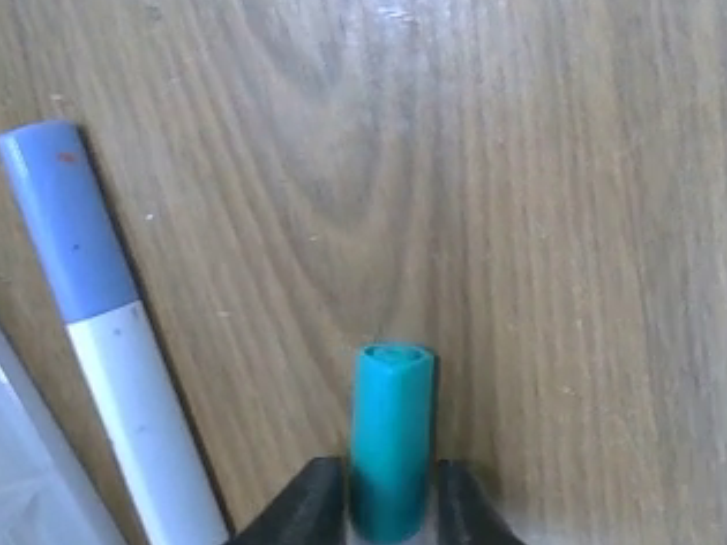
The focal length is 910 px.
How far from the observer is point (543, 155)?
136mm

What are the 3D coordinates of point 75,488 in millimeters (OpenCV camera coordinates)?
(-50, 38, 158)

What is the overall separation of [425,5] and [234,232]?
46 mm

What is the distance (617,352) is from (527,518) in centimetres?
3.3

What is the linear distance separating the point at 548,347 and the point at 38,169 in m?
0.084

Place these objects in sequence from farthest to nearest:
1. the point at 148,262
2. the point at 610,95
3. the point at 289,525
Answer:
1. the point at 148,262
2. the point at 610,95
3. the point at 289,525

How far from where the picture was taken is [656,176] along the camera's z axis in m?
0.133

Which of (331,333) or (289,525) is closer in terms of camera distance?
(289,525)

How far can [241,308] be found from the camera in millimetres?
151

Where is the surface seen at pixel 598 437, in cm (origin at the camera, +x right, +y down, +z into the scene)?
(3.8, 2.7, 14.3)

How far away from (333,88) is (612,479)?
0.076 meters

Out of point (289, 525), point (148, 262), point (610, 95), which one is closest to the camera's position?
point (289, 525)

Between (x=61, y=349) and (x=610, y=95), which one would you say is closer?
(x=610, y=95)

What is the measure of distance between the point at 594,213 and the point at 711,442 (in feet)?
0.136

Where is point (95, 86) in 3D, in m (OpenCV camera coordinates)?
(-0.042, -0.029, 0.149)

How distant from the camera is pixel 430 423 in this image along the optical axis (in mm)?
147

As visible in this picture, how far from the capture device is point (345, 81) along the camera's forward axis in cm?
14.1

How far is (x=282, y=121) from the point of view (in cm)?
14.4

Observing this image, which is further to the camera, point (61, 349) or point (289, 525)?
point (61, 349)

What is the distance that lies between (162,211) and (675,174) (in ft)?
0.265

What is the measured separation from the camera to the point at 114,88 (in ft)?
0.487

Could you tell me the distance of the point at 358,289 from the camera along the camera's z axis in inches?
5.76

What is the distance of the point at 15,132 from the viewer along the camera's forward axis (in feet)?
0.470
